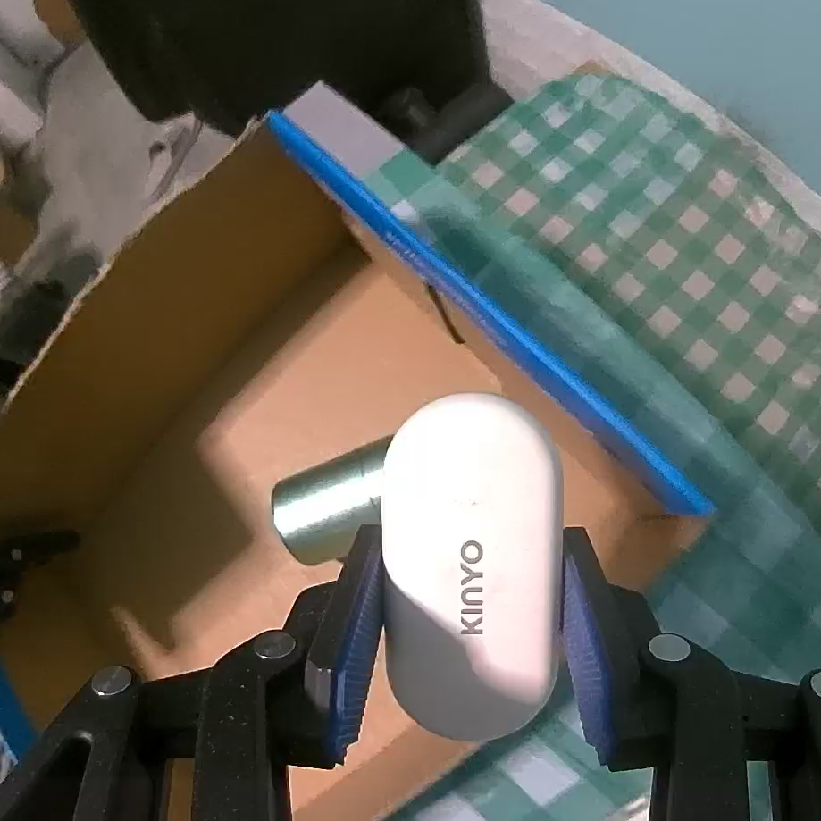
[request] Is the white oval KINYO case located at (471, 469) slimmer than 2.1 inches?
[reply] Yes.
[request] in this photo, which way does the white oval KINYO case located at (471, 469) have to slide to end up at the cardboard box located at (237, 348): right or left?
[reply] Left.
